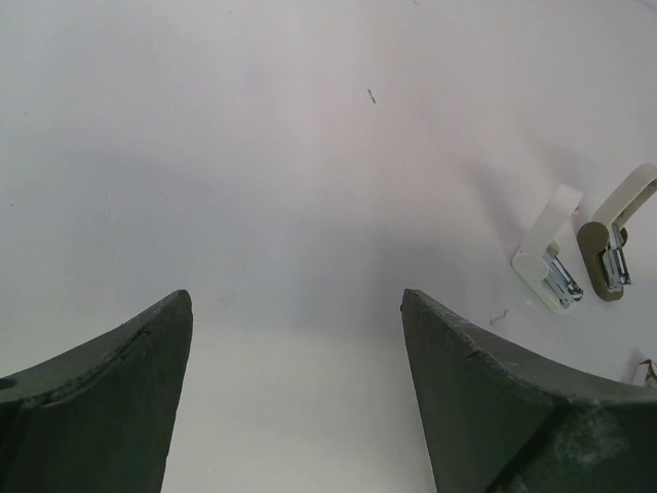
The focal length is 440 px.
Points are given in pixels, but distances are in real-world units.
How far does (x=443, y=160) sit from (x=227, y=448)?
0.256 meters

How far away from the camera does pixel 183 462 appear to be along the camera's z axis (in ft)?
0.678

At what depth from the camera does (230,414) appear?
223 millimetres

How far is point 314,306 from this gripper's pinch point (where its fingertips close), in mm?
116

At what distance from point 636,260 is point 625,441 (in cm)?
44.1

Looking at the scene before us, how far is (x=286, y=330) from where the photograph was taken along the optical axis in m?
0.251

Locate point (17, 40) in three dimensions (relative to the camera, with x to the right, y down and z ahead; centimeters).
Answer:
(-17.4, -11.5, 23.7)

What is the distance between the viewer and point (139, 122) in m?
0.252

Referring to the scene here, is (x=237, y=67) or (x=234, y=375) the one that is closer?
(x=234, y=375)

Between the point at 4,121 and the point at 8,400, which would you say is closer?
the point at 8,400

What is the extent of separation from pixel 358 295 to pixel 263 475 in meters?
0.115

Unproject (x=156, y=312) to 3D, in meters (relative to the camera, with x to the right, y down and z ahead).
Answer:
(-0.047, 0.018, 0.118)

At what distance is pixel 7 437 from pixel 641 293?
47.3 cm

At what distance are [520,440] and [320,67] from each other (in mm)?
305

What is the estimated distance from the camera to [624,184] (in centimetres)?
35.8

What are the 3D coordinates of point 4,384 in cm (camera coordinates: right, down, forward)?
(-5.6, 2.4, 7.3)

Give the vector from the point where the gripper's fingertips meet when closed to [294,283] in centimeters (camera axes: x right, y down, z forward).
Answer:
(-1.0, 0.4, 11.3)

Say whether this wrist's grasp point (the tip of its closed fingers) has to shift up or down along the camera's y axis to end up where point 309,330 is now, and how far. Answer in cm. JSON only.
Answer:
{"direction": "down", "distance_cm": 3.0}

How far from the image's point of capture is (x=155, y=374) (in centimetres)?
10.9

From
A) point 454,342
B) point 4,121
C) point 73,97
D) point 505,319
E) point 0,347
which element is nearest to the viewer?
point 454,342

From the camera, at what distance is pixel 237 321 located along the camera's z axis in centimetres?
24.0

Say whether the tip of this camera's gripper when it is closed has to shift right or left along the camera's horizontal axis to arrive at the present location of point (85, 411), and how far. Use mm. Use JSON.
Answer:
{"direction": "left", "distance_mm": 31}

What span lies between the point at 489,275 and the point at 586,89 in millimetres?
282

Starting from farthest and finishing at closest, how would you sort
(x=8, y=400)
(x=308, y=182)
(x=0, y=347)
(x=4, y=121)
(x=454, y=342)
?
(x=308, y=182), (x=4, y=121), (x=0, y=347), (x=454, y=342), (x=8, y=400)

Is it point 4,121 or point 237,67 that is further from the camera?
point 237,67

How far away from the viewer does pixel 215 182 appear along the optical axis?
0.261 meters

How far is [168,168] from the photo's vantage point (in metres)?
0.251
